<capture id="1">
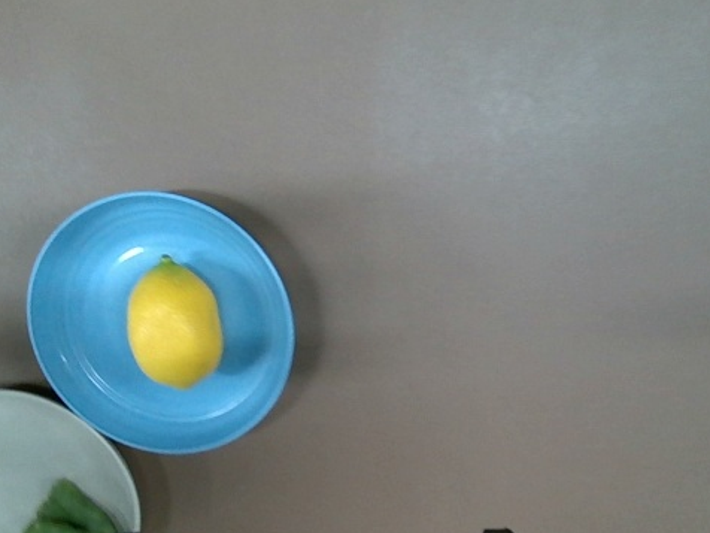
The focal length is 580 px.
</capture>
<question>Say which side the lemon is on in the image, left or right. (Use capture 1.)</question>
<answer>left</answer>
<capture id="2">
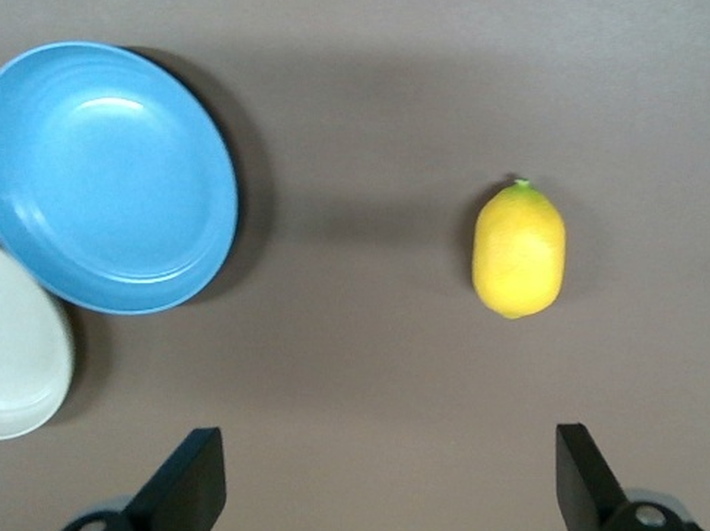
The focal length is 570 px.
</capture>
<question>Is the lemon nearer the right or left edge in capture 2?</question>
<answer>right</answer>
